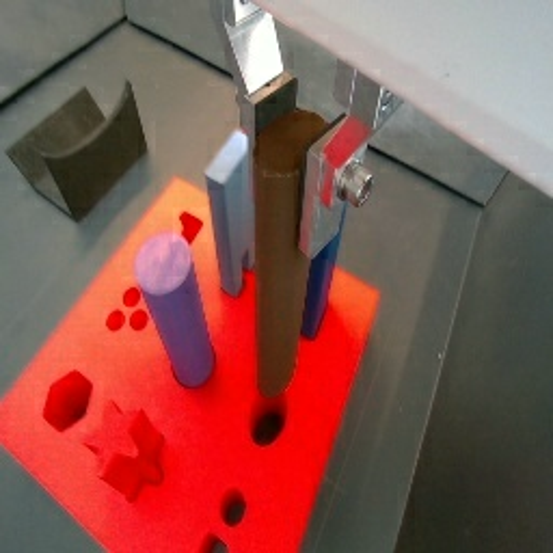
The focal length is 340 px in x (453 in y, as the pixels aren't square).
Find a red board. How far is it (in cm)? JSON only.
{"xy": [214, 469], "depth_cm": 23.6}
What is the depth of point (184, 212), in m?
0.340
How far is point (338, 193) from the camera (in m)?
0.110
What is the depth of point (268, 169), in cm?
11.9
